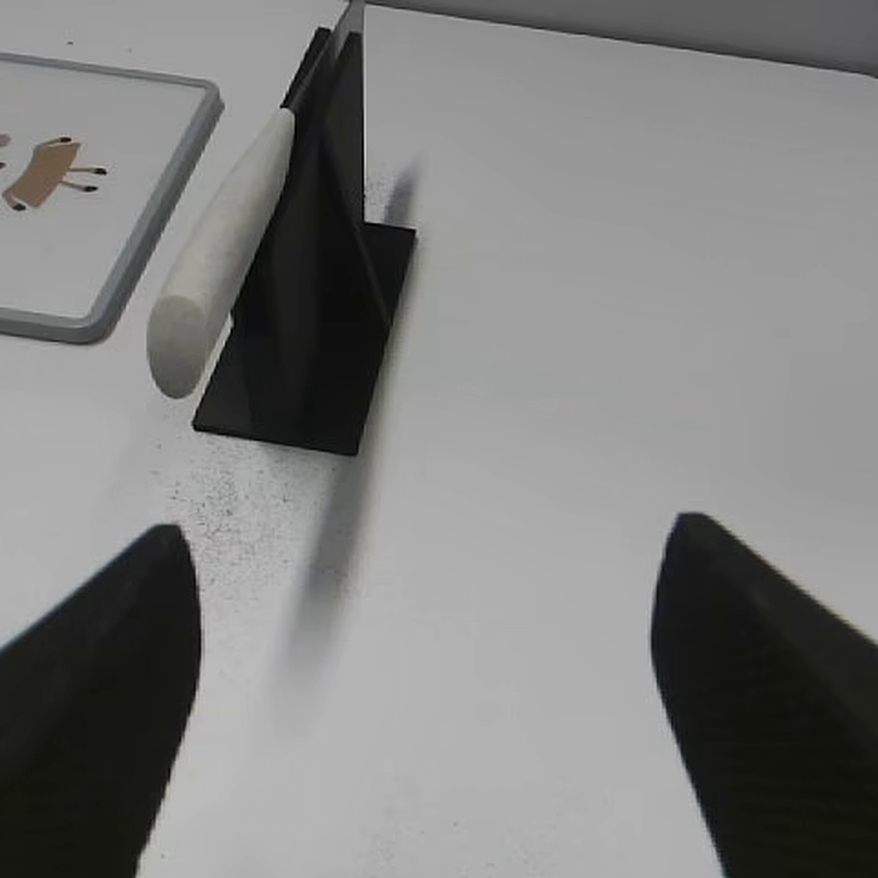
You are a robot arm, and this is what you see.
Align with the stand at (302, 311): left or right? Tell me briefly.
Left!
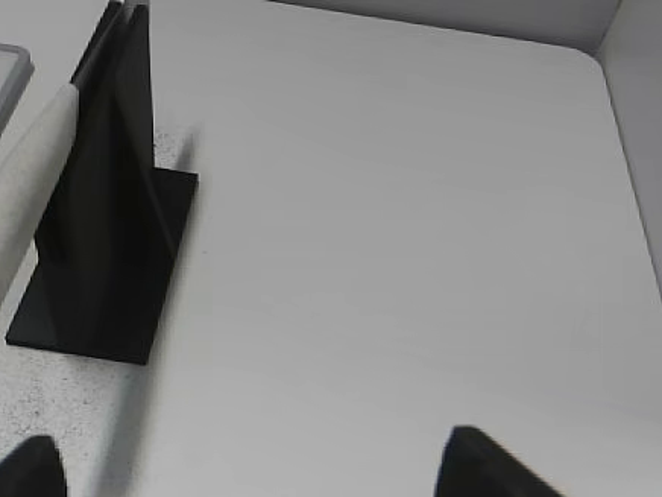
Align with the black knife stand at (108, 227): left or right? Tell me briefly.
Left!
